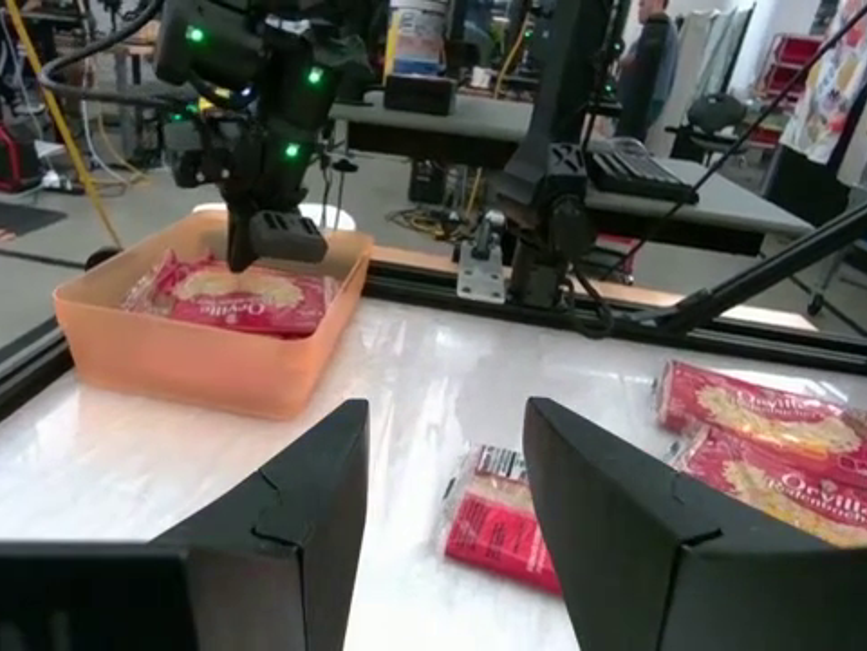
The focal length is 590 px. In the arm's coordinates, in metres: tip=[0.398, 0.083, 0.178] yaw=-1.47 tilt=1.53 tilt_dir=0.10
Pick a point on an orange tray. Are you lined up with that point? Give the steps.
Orange tray: pixel (149, 355)
Going straight down, the gripper lands: below the image
Offset right in the image ~ -0.167 m
Offset up in the image ~ 0.266 m
Image right, in the arm's axes = (cos(yaw), sin(yaw)) = (cos(-1.47), sin(-1.47)) = (0.101, -0.995)
Image up, in the arm's axes = (-sin(yaw), cos(yaw)) = (0.995, 0.101)
Move = offset right * image right + offset up * image up = -0.167 * (0.101, -0.995) + 0.266 * (0.995, 0.101) = (0.248, 0.193) m
Goal = tip + move = (0.398, 0.083) + (0.248, 0.193) = (0.646, 0.276) m
Length of the move = sqrt(0.248**2 + 0.193**2) = 0.314 m
Lined up (within 0.02 m)? 0.314 >= 0.02, so no
